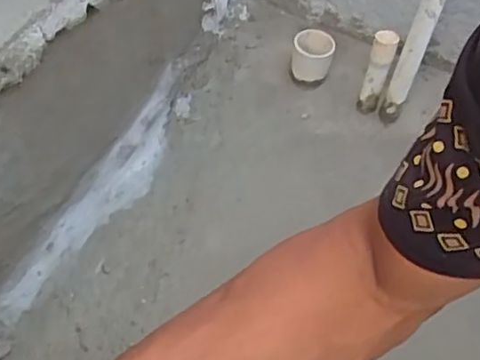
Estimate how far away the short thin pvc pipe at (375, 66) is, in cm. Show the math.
Edges: (389, 29), (367, 113)
Physical span ≈ 9.7 cm
Span in the image = √((389 - 367)² + (113 - 29)²) = 87 px
Focal length ≈ 650 px
Distance = focal length × physical span / span in the image = 650 × 9.7 / 87 = 72.5 cm
